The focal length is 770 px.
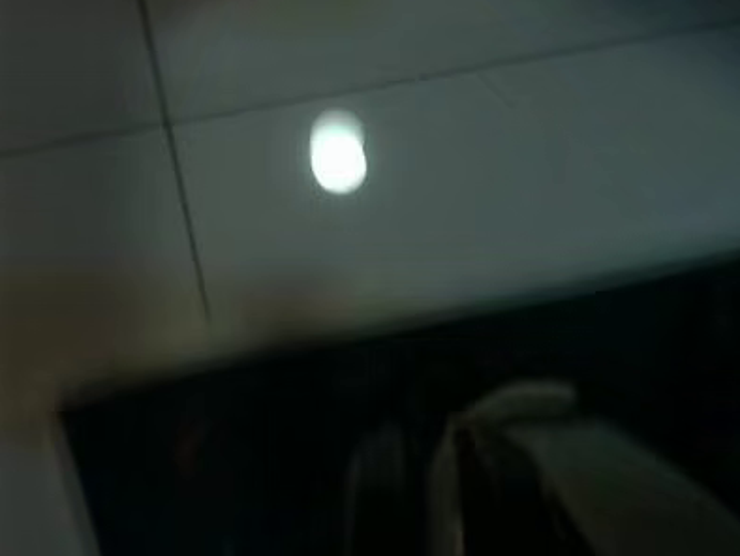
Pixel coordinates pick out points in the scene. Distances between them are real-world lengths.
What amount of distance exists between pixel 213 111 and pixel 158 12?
80 millimetres

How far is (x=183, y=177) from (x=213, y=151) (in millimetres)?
31

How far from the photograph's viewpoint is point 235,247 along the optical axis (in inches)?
23.82

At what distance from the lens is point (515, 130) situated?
619 millimetres

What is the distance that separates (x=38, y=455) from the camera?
23.09 inches

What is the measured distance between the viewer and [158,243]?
0.600 m

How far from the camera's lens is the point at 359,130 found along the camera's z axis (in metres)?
0.606

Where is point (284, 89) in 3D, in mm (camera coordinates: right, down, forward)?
(-65, -144, 595)

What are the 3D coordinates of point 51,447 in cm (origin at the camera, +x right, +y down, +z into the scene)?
(-24.8, 13.3, 58.7)

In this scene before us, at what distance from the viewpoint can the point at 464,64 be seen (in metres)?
0.610

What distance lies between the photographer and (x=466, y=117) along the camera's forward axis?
2.014ft

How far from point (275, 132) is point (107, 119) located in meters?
0.127

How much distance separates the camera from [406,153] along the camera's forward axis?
24.04 inches

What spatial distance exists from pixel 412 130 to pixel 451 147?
34 millimetres

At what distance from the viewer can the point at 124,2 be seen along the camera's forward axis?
57.3cm

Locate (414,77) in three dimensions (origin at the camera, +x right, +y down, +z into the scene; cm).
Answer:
(3.4, -15.5, 60.6)

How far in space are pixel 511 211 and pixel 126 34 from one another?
324 mm
